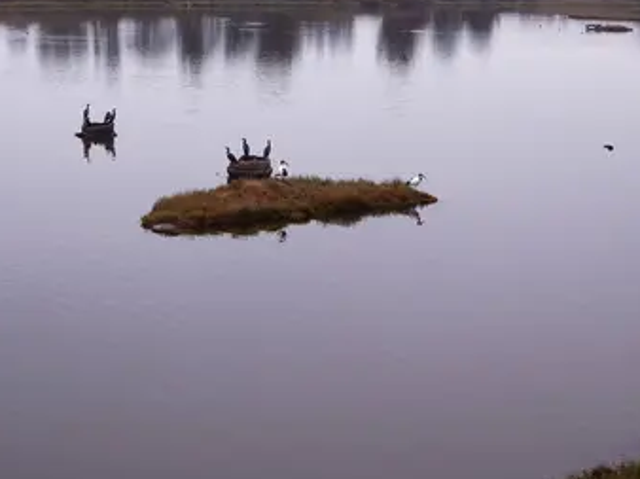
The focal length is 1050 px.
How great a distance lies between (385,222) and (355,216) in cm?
103

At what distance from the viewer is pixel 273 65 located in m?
78.8

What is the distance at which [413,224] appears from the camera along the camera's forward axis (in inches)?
1328

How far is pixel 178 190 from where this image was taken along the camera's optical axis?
120ft

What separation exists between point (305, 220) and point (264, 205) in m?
1.42

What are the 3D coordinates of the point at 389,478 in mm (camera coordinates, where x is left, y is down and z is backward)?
(-1111, 3901, -17785)

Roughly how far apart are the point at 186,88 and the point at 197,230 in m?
34.4

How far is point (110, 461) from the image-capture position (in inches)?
707

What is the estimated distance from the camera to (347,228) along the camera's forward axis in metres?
33.2

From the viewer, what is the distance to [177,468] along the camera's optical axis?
58.4ft

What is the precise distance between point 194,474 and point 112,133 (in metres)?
31.4

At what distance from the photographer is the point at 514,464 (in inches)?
722

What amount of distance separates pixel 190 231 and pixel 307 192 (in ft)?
16.4

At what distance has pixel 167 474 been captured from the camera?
17.6m

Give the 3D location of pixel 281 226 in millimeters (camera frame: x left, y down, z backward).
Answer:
(1216, -418, -32858)

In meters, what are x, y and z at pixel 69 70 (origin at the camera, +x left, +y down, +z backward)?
(17.73, -11.90, -72.79)

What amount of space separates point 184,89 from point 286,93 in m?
6.31

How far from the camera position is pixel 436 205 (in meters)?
36.1
